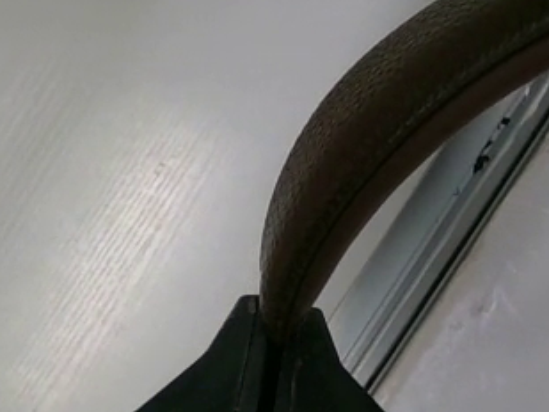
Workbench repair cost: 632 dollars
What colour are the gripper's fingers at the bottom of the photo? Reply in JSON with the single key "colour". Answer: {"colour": "black"}
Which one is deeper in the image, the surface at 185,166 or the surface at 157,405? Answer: the surface at 185,166
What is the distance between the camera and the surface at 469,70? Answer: around 108 mm
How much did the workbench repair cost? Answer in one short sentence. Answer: The workbench repair cost 632 dollars.
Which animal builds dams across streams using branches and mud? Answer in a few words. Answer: The beaver
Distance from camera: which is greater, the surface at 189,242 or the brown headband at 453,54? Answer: the surface at 189,242
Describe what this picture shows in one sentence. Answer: A black gripper is holding a curved brown object with a textured surface above a pale, glossy surface.
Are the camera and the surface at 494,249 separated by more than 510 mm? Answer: no
